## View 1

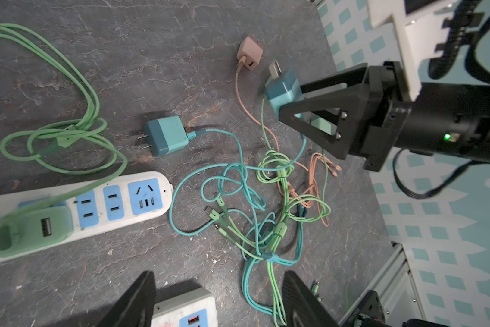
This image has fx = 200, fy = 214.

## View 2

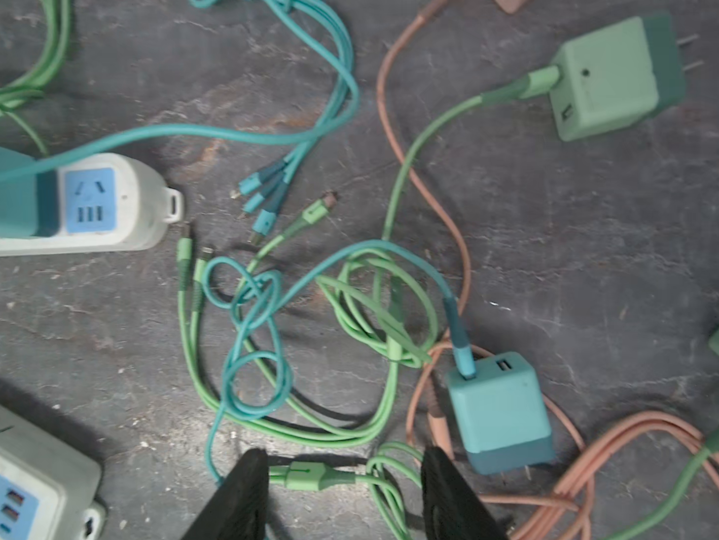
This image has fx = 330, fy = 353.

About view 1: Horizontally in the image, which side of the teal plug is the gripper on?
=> Right
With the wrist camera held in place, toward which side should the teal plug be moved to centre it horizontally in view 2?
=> Left
